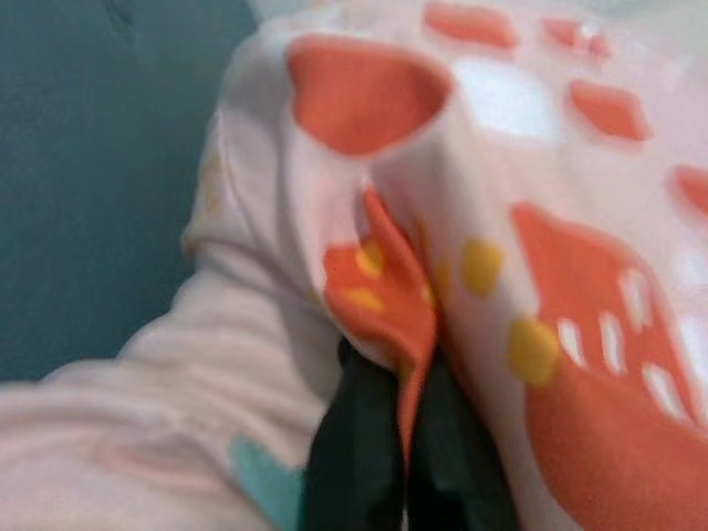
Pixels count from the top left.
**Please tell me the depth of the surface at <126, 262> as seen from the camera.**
0.261 m.

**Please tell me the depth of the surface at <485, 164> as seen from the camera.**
0.090 m.

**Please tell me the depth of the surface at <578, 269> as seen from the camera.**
0.088 m.

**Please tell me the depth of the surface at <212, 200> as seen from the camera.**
0.122 m.

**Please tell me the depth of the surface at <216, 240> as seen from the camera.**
0.119 m.

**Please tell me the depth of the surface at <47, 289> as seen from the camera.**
0.204 m.

